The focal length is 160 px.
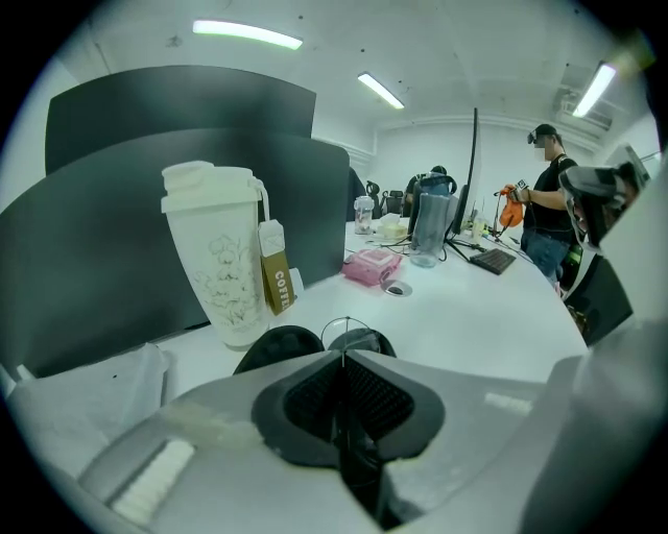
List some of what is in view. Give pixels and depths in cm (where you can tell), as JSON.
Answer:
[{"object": "person", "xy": [544, 209]}, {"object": "white lidded tumbler", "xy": [214, 257], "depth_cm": 10.6}]

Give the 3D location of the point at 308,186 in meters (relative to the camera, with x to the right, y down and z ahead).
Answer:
(-0.042, -0.124, 0.215)

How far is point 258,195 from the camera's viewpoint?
0.121 meters

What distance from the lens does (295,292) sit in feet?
0.894

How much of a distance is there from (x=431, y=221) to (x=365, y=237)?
0.326m

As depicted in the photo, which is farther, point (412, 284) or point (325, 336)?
point (412, 284)

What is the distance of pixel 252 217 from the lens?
0.398 feet

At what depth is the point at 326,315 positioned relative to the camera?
245 millimetres

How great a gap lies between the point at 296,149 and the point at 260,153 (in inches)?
2.04

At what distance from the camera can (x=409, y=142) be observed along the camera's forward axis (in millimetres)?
2619

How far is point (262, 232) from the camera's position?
0.128 m

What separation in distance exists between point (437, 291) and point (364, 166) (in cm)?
407.0

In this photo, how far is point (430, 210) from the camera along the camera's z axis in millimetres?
366

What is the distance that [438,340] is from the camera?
0.192 m

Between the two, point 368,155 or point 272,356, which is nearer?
point 272,356

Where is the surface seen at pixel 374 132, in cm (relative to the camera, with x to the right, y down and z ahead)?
(90.0, -329.8, 302.5)

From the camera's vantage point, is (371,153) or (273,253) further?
(371,153)

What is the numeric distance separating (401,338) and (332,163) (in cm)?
28.5
